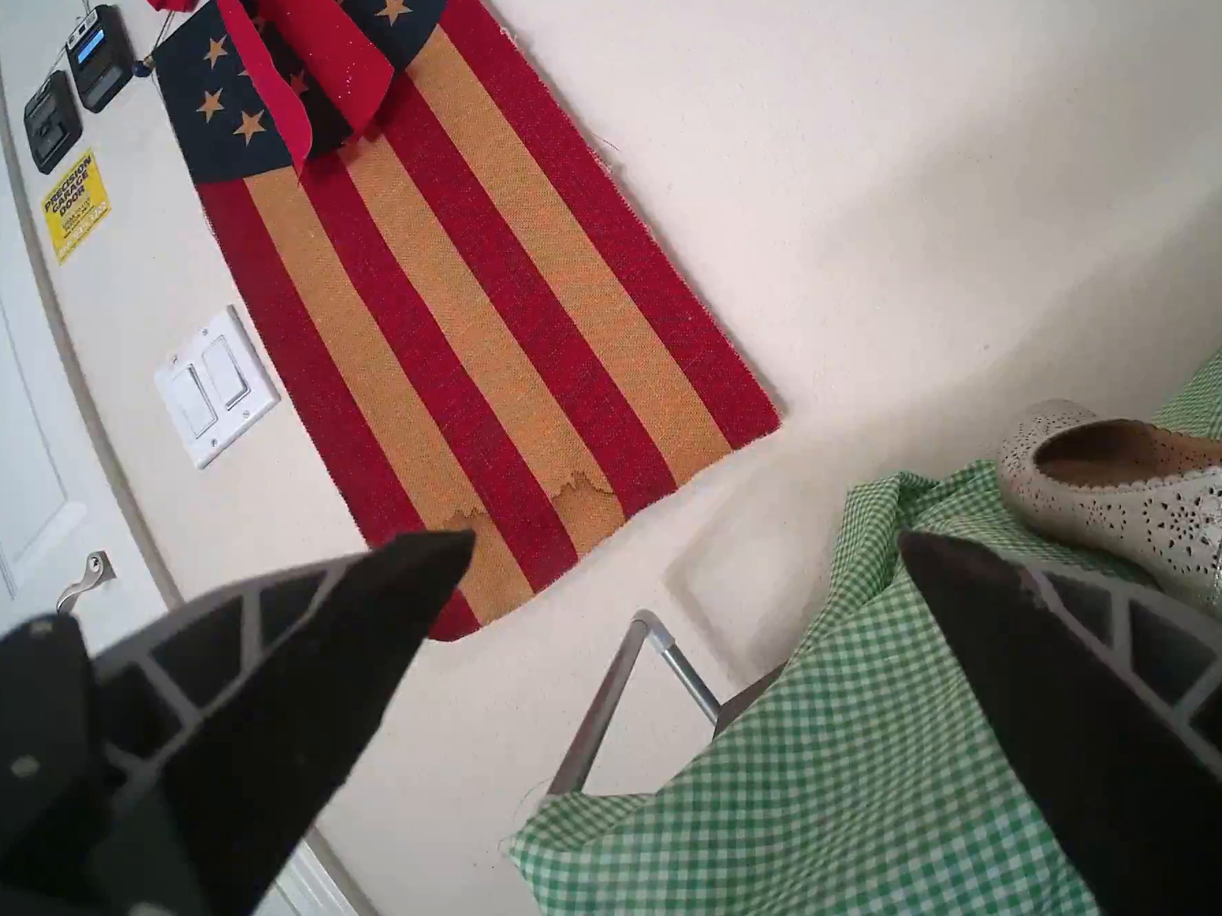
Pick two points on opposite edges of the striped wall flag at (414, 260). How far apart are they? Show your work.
True span ≈ 33.6 cm
Edge pixels: (273, 362), (583, 140)
Span in the image = √((583 − 273)² + (362 − 140)²) = 381 px
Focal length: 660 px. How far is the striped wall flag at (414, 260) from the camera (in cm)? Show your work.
Depth = focal length × true span ÷ span in the image = 660 × 33.6 ÷ 381 = 58.2 cm
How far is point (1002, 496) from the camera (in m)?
0.37
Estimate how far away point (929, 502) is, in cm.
45.2
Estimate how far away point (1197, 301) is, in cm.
48.4
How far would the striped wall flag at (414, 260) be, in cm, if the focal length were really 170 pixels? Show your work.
Depth = focal length × true span ÷ span in the image = 170 × 33.6 ÷ 381 = 15.0 cm
